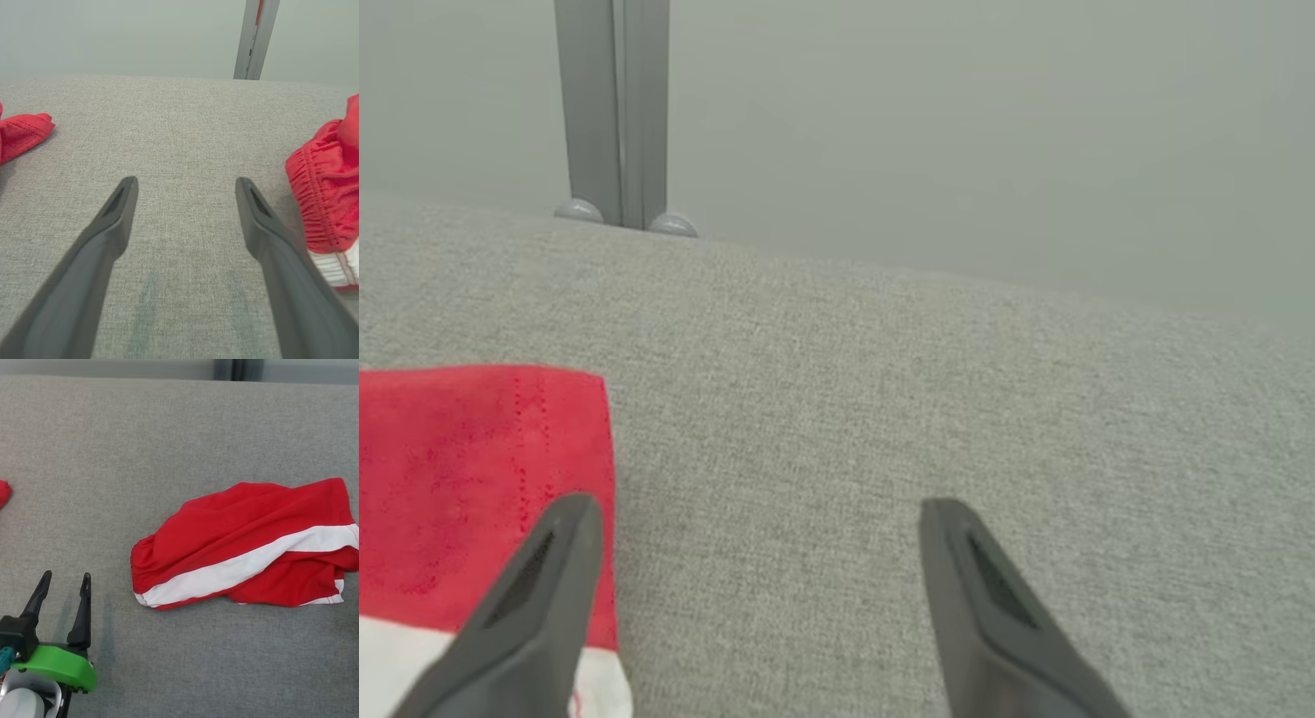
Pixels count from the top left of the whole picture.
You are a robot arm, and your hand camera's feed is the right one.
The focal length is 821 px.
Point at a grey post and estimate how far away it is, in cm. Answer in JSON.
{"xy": [597, 45], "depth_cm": 54.8}
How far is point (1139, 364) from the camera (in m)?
0.26
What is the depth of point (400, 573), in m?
0.14
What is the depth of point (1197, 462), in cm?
22.1
